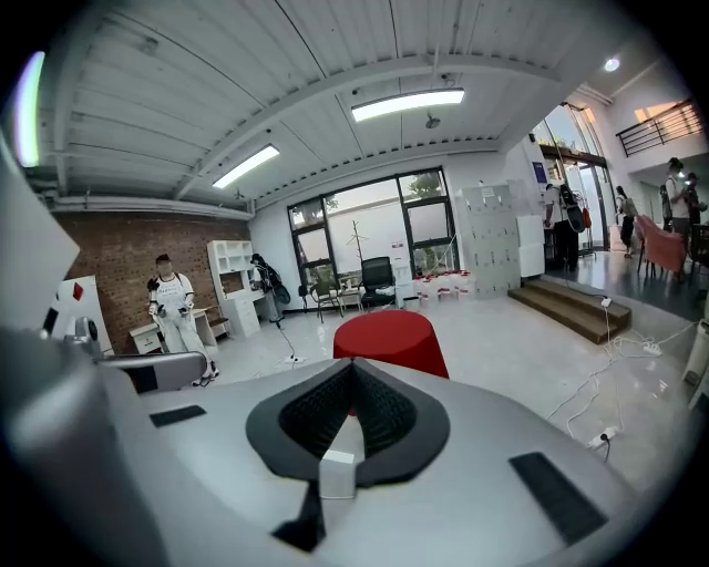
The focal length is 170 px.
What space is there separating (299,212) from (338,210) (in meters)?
0.954

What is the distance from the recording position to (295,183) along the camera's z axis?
3.047m

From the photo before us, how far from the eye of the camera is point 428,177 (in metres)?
2.821

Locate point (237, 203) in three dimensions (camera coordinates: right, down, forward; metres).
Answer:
(-2.828, -1.878, 3.122)

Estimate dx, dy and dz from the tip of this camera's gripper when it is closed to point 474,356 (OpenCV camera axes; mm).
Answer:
(1046, 598, 1161)

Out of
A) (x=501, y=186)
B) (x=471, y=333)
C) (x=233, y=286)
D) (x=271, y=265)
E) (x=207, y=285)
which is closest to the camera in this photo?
(x=471, y=333)

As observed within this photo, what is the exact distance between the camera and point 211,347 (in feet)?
6.951

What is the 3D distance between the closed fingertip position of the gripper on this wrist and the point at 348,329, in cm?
80.6

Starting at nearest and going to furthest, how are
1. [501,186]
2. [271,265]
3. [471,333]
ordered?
[471,333]
[501,186]
[271,265]

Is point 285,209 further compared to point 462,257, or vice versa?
point 285,209

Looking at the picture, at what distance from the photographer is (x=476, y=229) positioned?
7.219ft

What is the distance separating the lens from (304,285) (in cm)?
379.9

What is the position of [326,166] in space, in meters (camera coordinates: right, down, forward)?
(-0.635, -2.218, 2.724)

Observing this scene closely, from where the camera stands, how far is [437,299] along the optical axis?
2574 millimetres

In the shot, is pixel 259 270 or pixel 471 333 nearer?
pixel 471 333

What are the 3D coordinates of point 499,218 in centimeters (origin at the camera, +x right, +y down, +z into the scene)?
(217.2, -102.6, 205.8)

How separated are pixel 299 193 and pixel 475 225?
3450 mm

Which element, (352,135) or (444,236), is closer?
(352,135)

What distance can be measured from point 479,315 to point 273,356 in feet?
9.018

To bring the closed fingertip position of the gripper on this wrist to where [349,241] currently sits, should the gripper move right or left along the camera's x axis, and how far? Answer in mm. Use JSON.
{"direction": "left", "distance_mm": 199}

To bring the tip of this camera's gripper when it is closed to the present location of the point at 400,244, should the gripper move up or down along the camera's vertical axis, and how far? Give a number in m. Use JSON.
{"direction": "up", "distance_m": 0.731}

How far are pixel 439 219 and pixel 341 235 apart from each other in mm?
2008

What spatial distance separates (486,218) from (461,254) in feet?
2.711

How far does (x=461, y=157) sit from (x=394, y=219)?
5.781ft

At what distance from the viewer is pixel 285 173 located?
261.1 centimetres

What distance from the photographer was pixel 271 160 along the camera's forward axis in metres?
2.099

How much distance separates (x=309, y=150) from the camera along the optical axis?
6.951 feet
